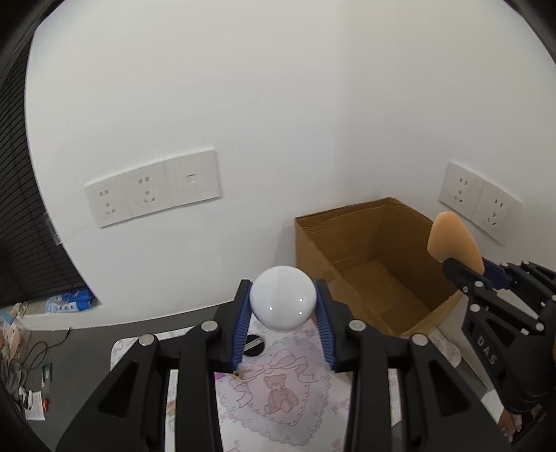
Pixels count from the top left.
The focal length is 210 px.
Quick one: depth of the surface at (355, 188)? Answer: 47.5 centimeters
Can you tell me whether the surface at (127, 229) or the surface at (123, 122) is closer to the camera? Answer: the surface at (123, 122)
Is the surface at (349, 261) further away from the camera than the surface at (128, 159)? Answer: yes
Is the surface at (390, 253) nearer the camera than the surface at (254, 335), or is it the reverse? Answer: the surface at (254, 335)
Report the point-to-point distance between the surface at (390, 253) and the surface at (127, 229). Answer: 62.5 centimeters
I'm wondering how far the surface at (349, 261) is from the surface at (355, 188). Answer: 20.4 centimeters
